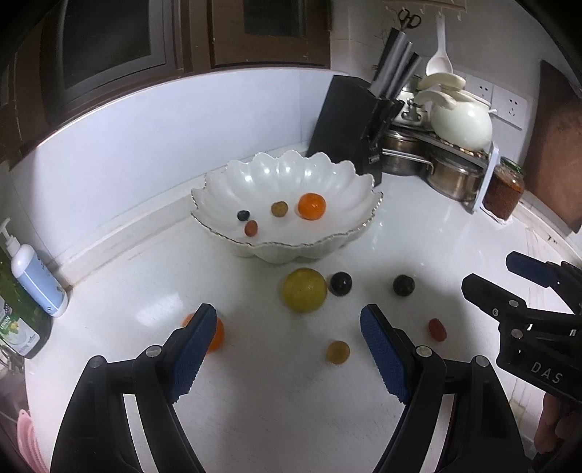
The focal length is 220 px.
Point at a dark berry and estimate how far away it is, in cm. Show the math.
Location: (340, 283)
Edge pixels: (341, 271), (341, 295)
Apparent size = 295 - 271 = 24 px
Physical size ≈ 2.8 cm
Depth = focal length · physical size / apparent size = 220 · 2.8 / 24 = 25.7 cm
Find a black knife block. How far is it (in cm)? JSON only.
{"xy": [352, 115], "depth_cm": 34.1}
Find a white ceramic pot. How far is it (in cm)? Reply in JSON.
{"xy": [459, 119], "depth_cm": 29.2}
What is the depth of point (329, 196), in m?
0.394
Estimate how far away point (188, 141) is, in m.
0.328
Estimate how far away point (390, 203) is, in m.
0.407
